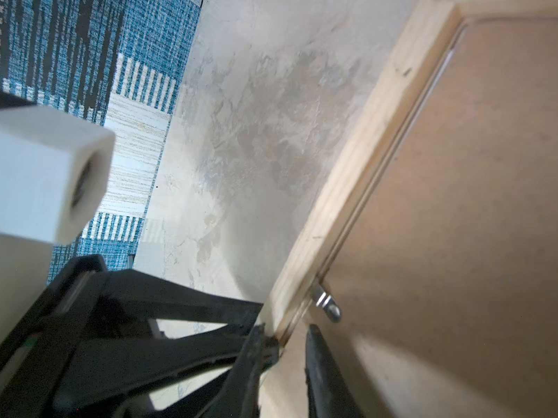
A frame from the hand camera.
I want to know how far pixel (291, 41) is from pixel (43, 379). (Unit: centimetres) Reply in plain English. From pixel (291, 41) to pixel (43, 379) it is 21.5 centimetres.
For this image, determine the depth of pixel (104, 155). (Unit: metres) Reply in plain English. In this image, the depth of pixel (104, 155) is roughly 0.091 metres.
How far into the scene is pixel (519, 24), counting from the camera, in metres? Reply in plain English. Along the camera's viewing axis, pixel (519, 24) is 0.065 metres out.
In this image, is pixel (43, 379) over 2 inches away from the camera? yes
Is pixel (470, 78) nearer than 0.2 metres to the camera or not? yes
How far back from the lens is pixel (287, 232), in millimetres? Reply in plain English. From where the picture was taken, pixel (287, 232) is about 148 millimetres away.
